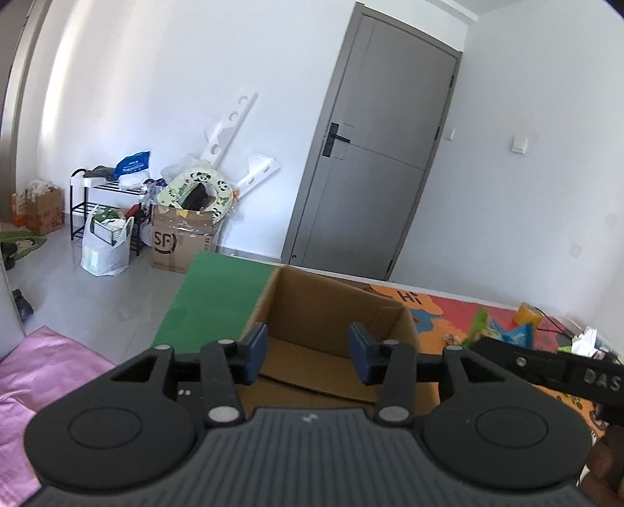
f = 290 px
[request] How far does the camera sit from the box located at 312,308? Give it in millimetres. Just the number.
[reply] 322
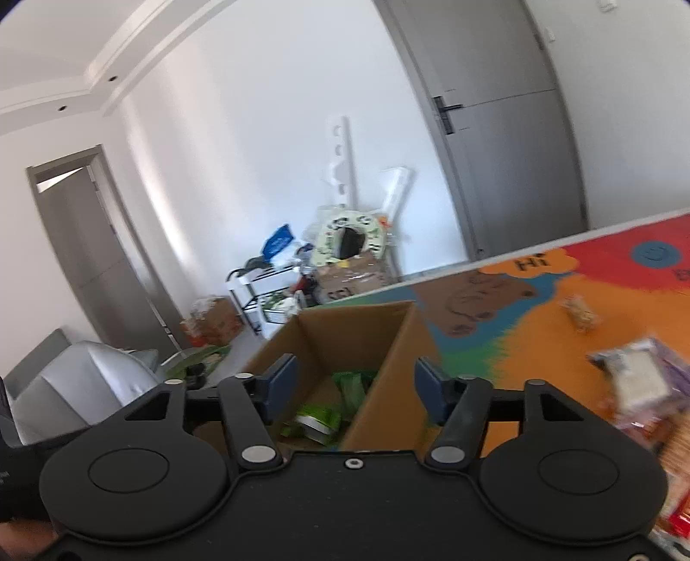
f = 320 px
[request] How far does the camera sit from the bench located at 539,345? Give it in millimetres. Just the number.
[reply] 307
